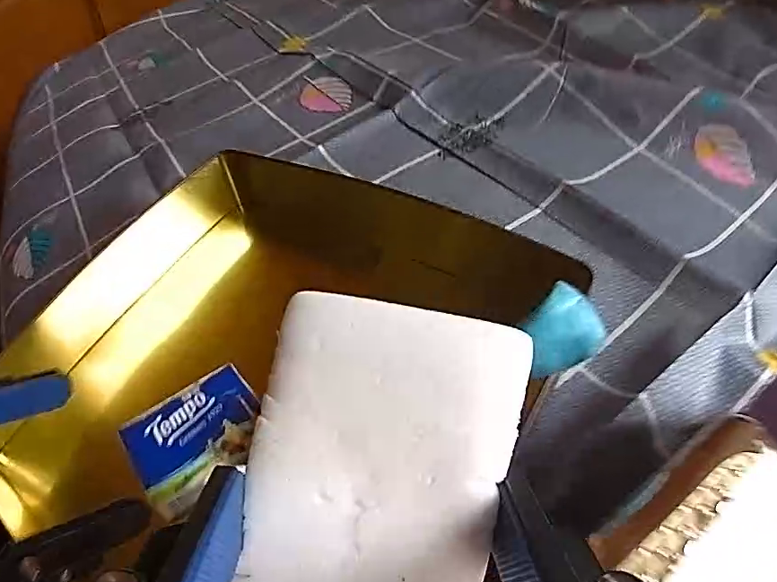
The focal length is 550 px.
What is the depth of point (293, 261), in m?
0.376
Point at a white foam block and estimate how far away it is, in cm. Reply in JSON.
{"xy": [378, 503], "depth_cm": 10.8}
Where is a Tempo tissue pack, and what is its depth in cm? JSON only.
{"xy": [181, 433], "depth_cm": 26.1}
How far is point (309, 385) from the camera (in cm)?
11.8
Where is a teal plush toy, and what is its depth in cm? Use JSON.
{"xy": [563, 324], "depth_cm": 21.0}
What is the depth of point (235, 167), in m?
0.383
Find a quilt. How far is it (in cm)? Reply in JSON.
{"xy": [548, 109], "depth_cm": 42.4}
